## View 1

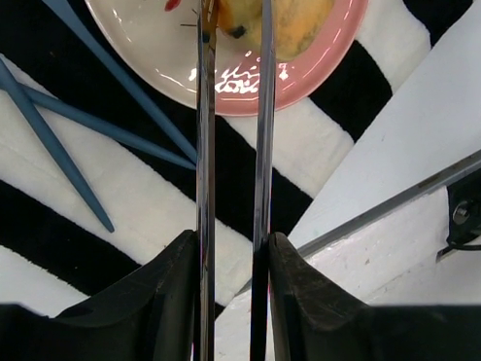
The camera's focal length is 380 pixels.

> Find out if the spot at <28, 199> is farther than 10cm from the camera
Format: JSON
{"answer": true}
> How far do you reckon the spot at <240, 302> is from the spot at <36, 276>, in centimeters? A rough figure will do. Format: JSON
{"answer_cm": 17}
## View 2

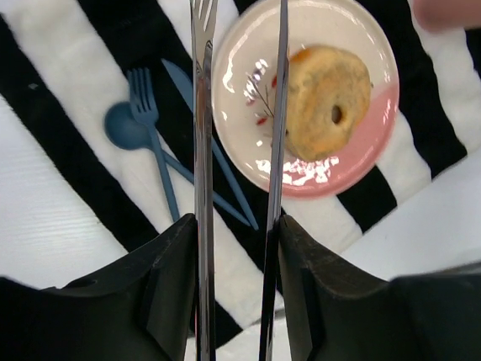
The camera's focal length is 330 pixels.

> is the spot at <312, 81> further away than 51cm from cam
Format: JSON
{"answer": false}
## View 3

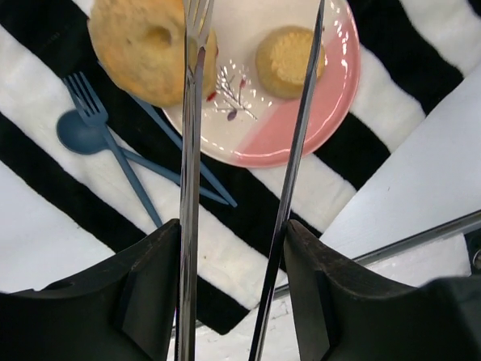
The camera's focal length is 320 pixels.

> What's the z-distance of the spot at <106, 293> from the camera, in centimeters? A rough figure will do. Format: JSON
{"answer_cm": 7}
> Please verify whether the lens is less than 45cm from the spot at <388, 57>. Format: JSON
{"answer": true}
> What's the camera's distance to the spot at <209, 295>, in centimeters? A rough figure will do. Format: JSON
{"answer_cm": 34}
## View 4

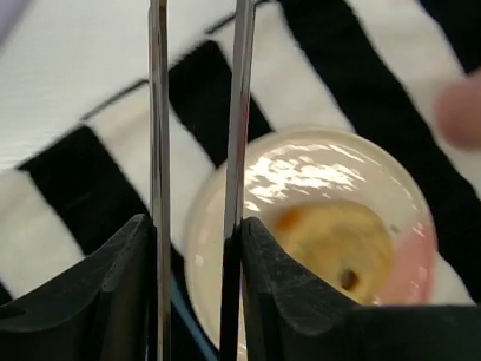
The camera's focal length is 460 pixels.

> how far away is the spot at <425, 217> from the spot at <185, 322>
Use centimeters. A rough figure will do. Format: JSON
{"answer_cm": 22}
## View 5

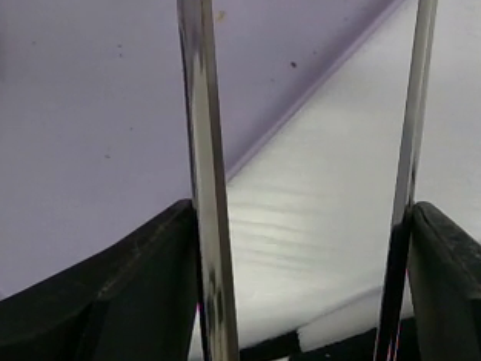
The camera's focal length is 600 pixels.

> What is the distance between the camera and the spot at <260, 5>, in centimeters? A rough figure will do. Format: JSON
{"answer_cm": 22}
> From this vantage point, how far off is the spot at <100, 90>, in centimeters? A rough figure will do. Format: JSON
{"answer_cm": 24}
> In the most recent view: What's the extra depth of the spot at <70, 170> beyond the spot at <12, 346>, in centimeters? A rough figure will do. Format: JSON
{"answer_cm": 19}
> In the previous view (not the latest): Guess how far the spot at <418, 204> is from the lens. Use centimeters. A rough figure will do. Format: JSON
{"answer_cm": 40}
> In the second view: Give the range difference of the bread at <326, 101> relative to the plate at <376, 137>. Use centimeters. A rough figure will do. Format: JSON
{"answer_cm": -7}
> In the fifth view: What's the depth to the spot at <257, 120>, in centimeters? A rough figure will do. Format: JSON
{"answer_cm": 23}
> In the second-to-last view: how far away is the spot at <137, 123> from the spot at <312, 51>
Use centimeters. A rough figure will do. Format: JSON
{"answer_cm": 16}
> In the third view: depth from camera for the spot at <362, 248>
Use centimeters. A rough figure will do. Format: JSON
{"answer_cm": 37}
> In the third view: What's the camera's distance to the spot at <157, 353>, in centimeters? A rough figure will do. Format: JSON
{"answer_cm": 11}
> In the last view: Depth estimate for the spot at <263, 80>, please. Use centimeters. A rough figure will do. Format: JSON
{"answer_cm": 23}
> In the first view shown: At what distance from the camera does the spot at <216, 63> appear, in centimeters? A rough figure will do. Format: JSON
{"answer_cm": 26}
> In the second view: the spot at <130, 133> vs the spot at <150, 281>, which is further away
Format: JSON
{"answer": "spot at <130, 133>"}
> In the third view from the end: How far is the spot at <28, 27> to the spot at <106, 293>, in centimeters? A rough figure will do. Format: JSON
{"answer_cm": 31}
